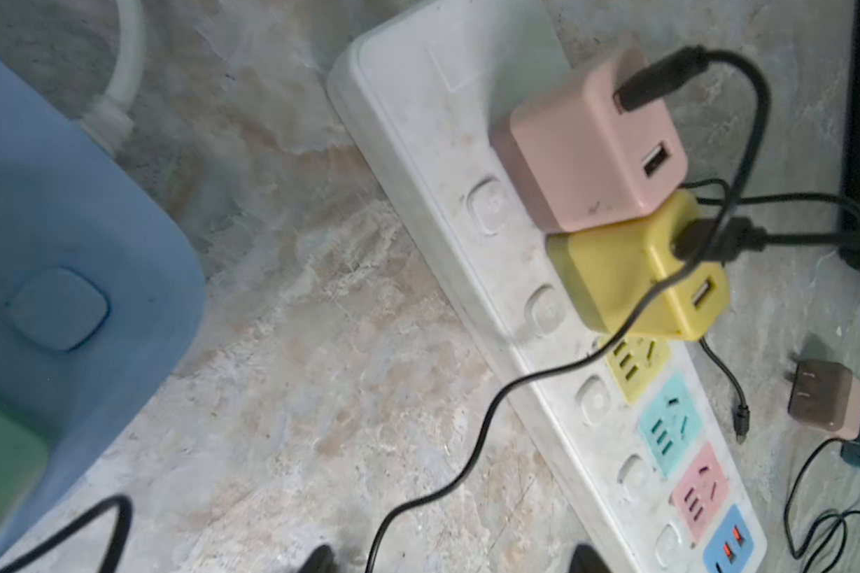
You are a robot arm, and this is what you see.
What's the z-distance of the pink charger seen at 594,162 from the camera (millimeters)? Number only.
130
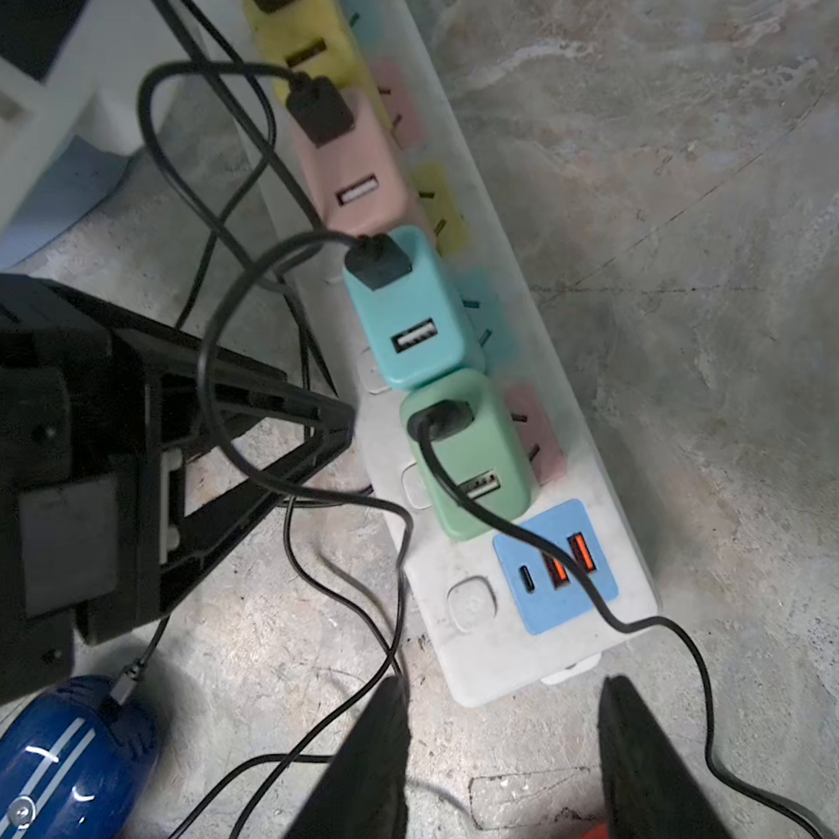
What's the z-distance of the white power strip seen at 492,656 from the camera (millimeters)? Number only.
179
